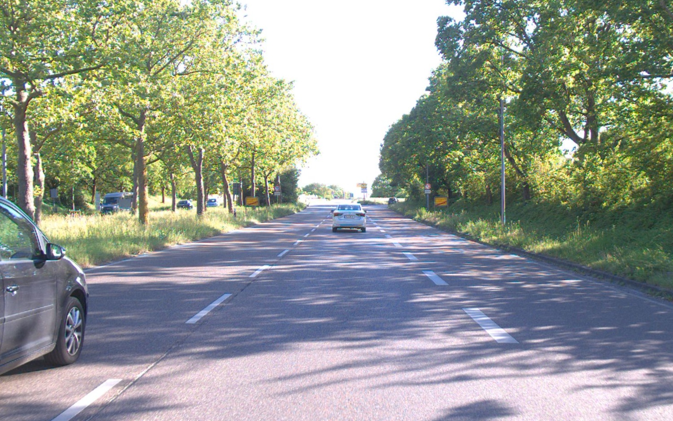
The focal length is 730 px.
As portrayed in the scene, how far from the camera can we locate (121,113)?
34232mm

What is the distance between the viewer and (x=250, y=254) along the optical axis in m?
23.0

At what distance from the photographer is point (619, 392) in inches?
244

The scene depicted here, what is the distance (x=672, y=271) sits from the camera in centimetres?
1327

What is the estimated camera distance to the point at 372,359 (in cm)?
753

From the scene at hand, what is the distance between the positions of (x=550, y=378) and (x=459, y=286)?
7741 mm

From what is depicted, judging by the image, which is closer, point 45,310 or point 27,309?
point 27,309

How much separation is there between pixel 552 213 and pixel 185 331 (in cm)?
2722

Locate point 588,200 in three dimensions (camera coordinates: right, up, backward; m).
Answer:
(9.95, 0.40, -28.37)

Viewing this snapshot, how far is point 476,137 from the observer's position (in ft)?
141

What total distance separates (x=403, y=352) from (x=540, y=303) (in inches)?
188

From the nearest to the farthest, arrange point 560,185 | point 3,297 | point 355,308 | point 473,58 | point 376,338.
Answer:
point 3,297 → point 376,338 → point 355,308 → point 473,58 → point 560,185

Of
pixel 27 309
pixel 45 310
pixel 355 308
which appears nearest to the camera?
pixel 27 309

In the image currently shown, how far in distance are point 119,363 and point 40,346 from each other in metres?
1.30

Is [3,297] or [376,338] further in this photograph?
[376,338]

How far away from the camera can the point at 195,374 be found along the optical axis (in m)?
6.88

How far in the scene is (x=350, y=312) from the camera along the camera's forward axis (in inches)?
427

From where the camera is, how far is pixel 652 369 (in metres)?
7.11

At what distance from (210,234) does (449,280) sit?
18.9 m

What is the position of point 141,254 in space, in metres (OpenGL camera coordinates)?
(-5.65, -1.22, -21.47)

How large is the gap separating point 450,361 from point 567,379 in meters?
1.26

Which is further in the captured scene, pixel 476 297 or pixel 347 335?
pixel 476 297

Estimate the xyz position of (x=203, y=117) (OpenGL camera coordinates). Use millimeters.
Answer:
(-6705, 4492, -37149)
